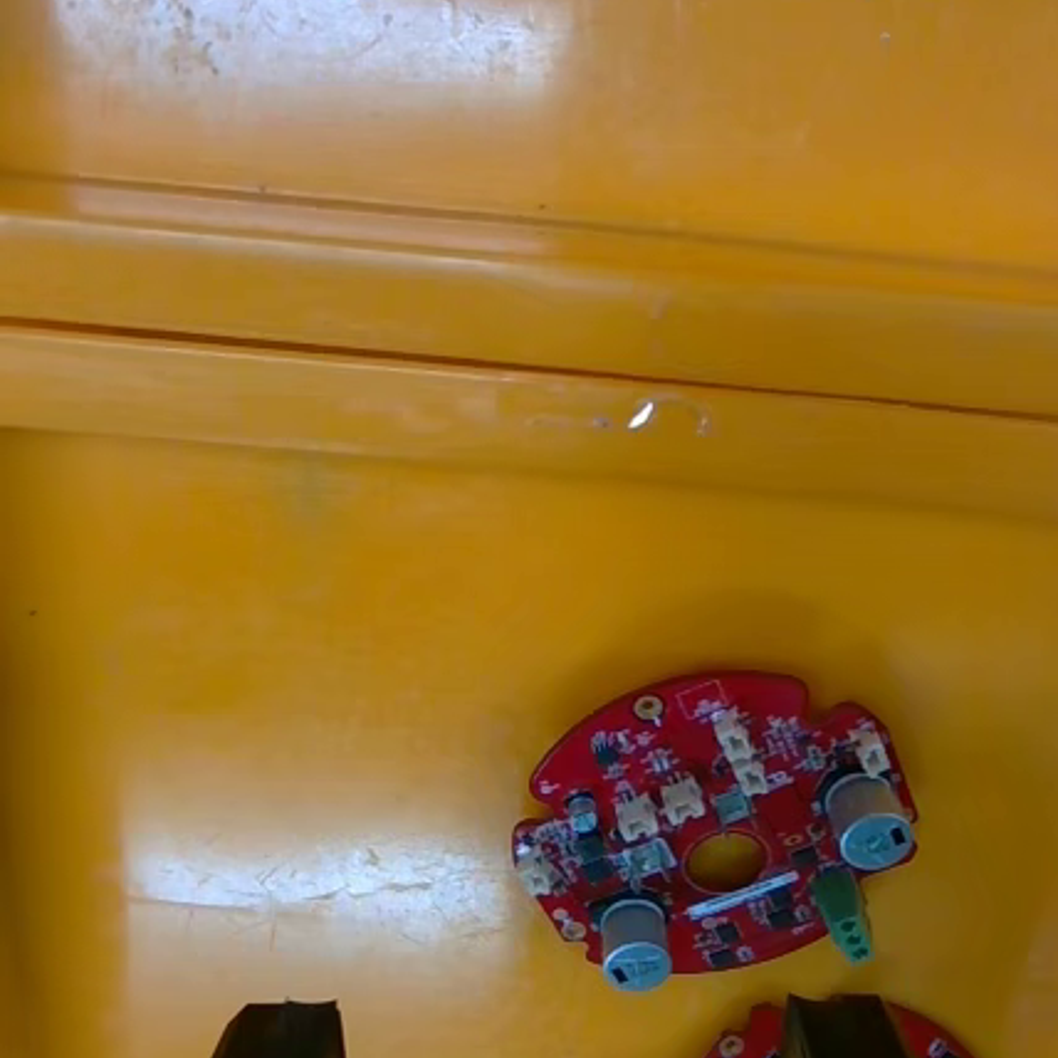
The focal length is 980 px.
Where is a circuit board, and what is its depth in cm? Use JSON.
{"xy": [631, 797], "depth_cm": 22.0}
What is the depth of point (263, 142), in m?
0.191
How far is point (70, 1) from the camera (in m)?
0.184
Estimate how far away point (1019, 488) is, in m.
0.143
